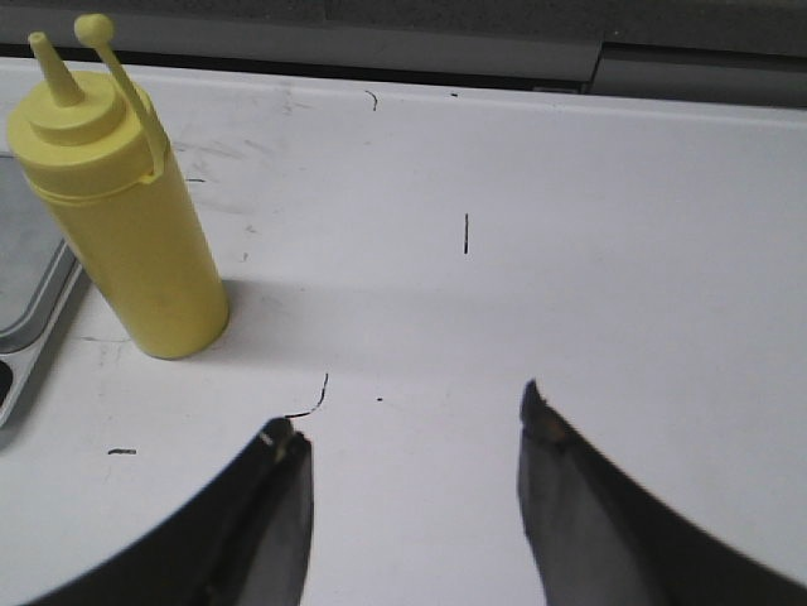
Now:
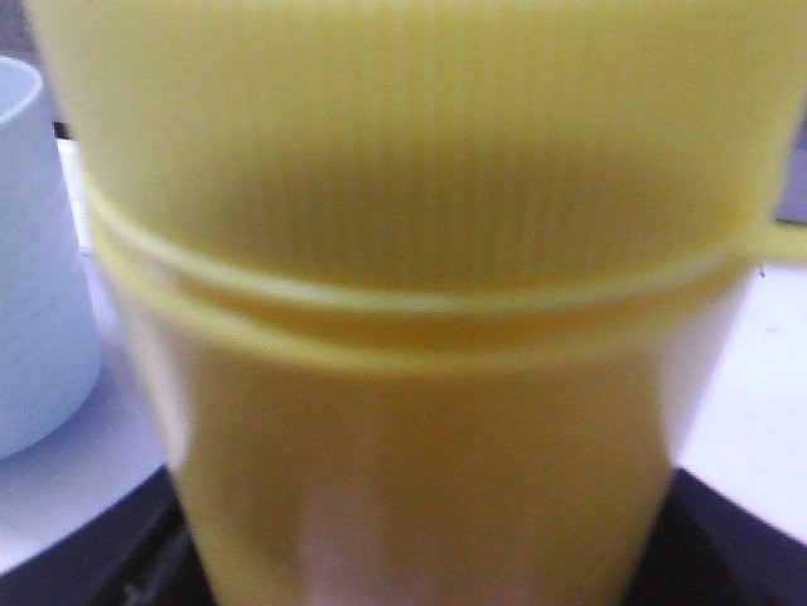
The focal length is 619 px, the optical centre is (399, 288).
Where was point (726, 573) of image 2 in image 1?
on the gripper
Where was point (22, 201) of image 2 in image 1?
out of view
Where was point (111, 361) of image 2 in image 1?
[16, 207]
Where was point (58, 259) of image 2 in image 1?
out of view
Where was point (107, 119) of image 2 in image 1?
out of view
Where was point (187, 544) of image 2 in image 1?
on the gripper
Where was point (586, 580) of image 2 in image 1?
on the gripper
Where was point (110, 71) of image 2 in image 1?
out of view
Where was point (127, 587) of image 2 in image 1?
on the gripper
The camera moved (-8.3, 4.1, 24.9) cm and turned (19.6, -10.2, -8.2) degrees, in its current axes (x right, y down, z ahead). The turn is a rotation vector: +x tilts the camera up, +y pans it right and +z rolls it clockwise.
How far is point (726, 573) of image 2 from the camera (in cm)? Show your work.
In image 1: it moves with the camera, so can't triangulate
Estimated depth ≈ 6.1 cm
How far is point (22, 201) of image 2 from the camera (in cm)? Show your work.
In image 1: out of view, so can't triangulate
Estimated depth ≈ 13.0 cm
